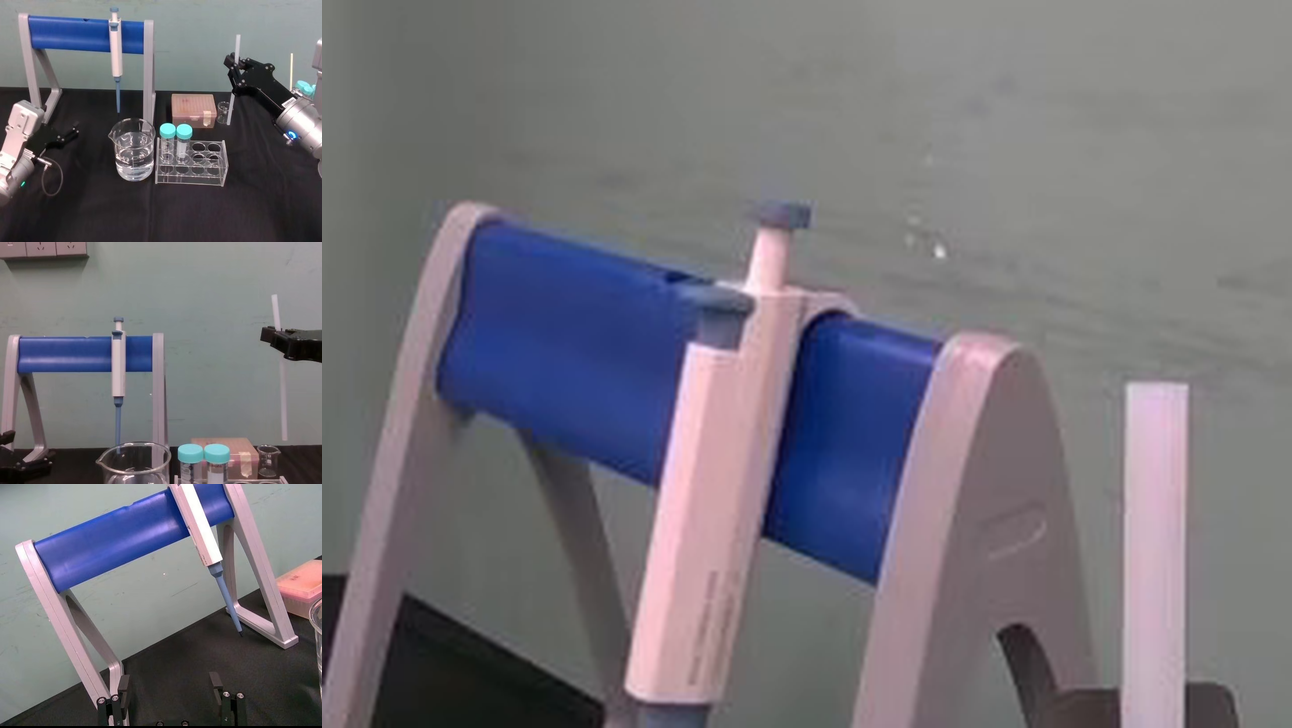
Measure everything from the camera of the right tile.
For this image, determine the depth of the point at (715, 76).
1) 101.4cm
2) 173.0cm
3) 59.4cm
1
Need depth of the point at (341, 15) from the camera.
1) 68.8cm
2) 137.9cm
2
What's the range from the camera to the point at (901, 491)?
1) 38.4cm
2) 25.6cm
1
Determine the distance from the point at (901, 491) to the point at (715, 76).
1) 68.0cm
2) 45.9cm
1
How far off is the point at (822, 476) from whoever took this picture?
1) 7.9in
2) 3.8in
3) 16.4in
3
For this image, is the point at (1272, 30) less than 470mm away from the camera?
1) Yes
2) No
2
